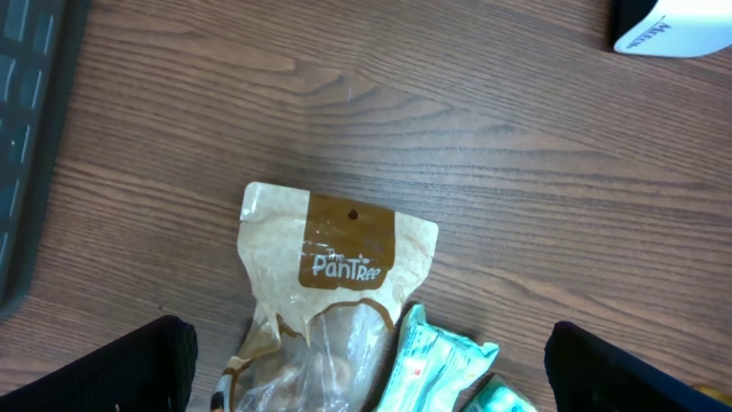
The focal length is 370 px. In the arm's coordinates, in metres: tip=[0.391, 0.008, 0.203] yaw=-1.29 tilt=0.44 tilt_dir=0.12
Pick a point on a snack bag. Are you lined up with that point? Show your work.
Snack bag: pixel (336, 253)
Spot straight below the gripper: (348, 252)
Gap right in the picture ≈ -0.008 m
Gap up in the picture ≈ -0.001 m
Picture right, in the arm's axes = (cos(yaw), sin(yaw)) = (cos(-1.29), sin(-1.29)) = (0.277, -0.961)
Picture up, in the arm's axes = (-sin(yaw), cos(yaw)) = (0.961, 0.277)
Move = gap right × picture right + gap up × picture up = -0.008 × (0.277, -0.961) + (-0.001) × (0.961, 0.277) = (-0.003, 0.007) m
Target = tip + move = (0.391, 0.008) + (-0.003, 0.007) = (0.388, 0.015) m
Distance to move = √((-0.003)² + 0.007²) = 0.008 m
Lined up (within 0.02 m)? 0.008 < 0.02, so yes
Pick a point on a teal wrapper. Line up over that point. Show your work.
Teal wrapper: pixel (440, 362)
Spot straight below the gripper: (348, 252)
Gap right in the picture ≈ 0.070 m
Gap up in the picture ≈ -0.085 m
Picture right, in the arm's axes = (cos(yaw), sin(yaw)) = (cos(-1.29), sin(-1.29)) = (0.277, -0.961)
Picture up, in the arm's axes = (-sin(yaw), cos(yaw)) = (0.961, 0.277)
Move = gap right × picture right + gap up × picture up = 0.070 × (0.277, -0.961) + (-0.085) × (0.961, 0.277) = (-0.062, -0.091) m
Target = tip + move = (0.391, 0.008) + (-0.062, -0.091) = (0.329, -0.083) m
Distance to move = √((-0.062)² + (-0.091)²) = 0.110 m
Lined up before moving (within 0.02 m)? 0.110 ≥ 0.02, so no
